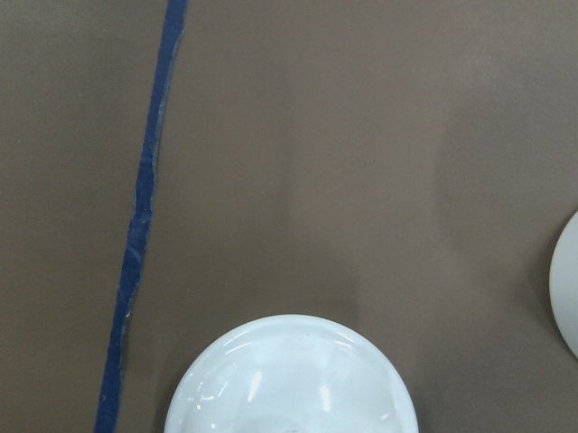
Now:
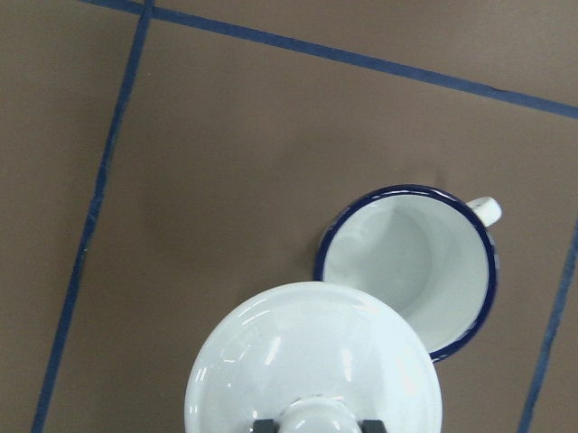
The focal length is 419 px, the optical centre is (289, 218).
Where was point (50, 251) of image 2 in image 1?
[61, 322]
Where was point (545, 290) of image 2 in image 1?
out of view
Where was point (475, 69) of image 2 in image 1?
out of view
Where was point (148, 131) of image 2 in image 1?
[225, 91]
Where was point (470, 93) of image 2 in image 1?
out of view
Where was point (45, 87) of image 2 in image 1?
[34, 30]
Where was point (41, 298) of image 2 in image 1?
[50, 411]
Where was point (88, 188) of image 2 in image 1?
[125, 202]
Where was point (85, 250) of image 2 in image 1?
[126, 314]
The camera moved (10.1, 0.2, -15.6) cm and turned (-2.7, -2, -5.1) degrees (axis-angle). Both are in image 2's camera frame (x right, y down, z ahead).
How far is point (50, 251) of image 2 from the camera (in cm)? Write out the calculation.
Same point in image 1: (61, 322)
Lens distortion: small
With the camera's turn undone = (61, 322) rotated by (2.7, 2, 5.1) degrees = (74, 280)
Disparity in y = 280 − 251 = 29 px
Pixels from centre = 280 − 218 = 62 px
Depth = (focal length × move down − pixels from centre × move ahead) ÷ disparity = (419 × 0.2 − 62 × (-15.6)) ÷ 29 = (83.8 − (-967.2)) ÷ 29 = 1051 ÷ 29 = 36.2 cm
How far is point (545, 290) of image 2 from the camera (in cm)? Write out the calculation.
Same point in image 1: out of view, so can't triangulate
Estimated depth ≈ 34.7 cm
